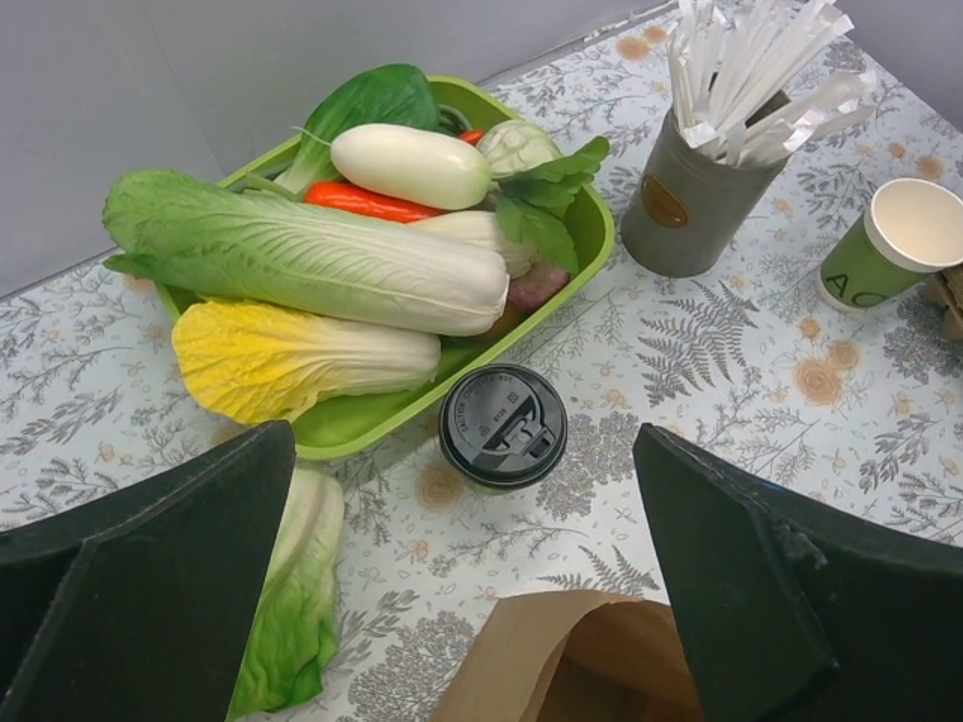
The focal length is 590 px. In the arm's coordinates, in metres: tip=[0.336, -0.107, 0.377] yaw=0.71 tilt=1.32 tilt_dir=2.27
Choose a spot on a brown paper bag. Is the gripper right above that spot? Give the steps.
Brown paper bag: at (557, 655)
Where the gripper would land: (450, 579)
Error right in the picture ≈ 0.031 m
Error up in the picture ≈ -0.050 m
Picture right, in the arm's axes = (cos(yaw), sin(yaw)) = (cos(0.71), sin(0.71)) = (0.758, 0.652)
Picture up, in the arm's axes = (-sin(yaw), cos(yaw)) = (-0.652, 0.758)
Move = error right × picture right + error up × picture up = 0.031 × (0.758, 0.652) + (-0.050) × (-0.652, 0.758) = (0.056, -0.018) m
Goal = tip + move = (0.336, -0.107) + (0.056, -0.018) = (0.392, -0.125) m
Distance to move = √(0.056² + (-0.018)²) = 0.059 m
Lined up (within 0.02 m)? 0.059 ≥ 0.02, so no
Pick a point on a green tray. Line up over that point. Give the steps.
Green tray: at (342, 424)
Where the gripper would land: (450, 579)
Error right in the picture ≈ -0.095 m
Error up in the picture ≈ 0.123 m
Picture right, in the arm's axes = (cos(yaw), sin(yaw)) = (cos(0.71), sin(0.71)) = (0.758, 0.652)
Picture up, in the arm's axes = (-sin(yaw), cos(yaw)) = (-0.652, 0.758)
Move = error right × picture right + error up × picture up = -0.095 × (0.758, 0.652) + 0.123 × (-0.652, 0.758) = (-0.152, 0.031) m
Goal = tip + move = (0.336, -0.107) + (-0.152, 0.031) = (0.184, -0.076) m
Distance to move = √((-0.152)² + 0.031²) = 0.155 m
Already lined up (within 0.02 m)? 0.155 ≥ 0.02, so no
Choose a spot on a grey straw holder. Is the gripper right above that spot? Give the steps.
Grey straw holder: at (689, 203)
Where the gripper would land: (450, 579)
Error right in the picture ≈ 0.193 m
Error up in the picture ≈ 0.289 m
Picture right, in the arm's axes = (cos(yaw), sin(yaw)) = (cos(0.71), sin(0.71)) = (0.758, 0.652)
Picture up, in the arm's axes = (-sin(yaw), cos(yaw)) = (-0.652, 0.758)
Move = error right × picture right + error up × picture up = 0.193 × (0.758, 0.652) + 0.289 × (-0.652, 0.758) = (-0.042, 0.345) m
Goal = tip + move = (0.336, -0.107) + (-0.042, 0.345) = (0.294, 0.238) m
Distance to move = √((-0.042)² + 0.345²) = 0.348 m
Lined up (within 0.02 m)? 0.348 ≥ 0.02, so no
